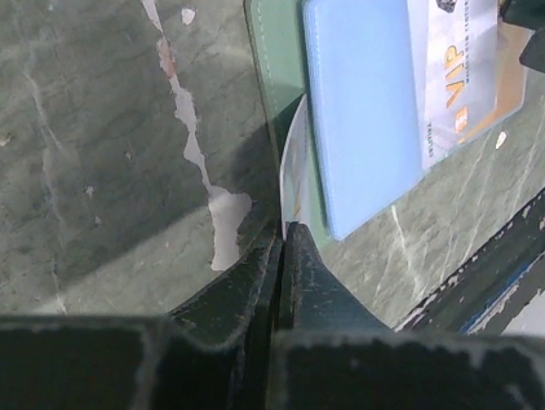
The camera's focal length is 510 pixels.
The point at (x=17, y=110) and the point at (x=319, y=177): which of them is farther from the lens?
Comparing the point at (x=319, y=177) and the point at (x=17, y=110), the more distant object is the point at (x=319, y=177).
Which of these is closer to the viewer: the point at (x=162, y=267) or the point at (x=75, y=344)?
Of the point at (x=75, y=344) and the point at (x=162, y=267), the one nearer the lens is the point at (x=75, y=344).
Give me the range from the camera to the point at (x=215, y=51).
The distance between the lens and the point at (x=215, y=51) is 14.0 centimeters.
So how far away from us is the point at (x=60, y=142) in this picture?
From where the picture was taken, the point at (x=60, y=142) is about 12.5 centimeters away.
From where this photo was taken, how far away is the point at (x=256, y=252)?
The point at (x=256, y=252) appears at a camera distance of 11.5 centimeters.
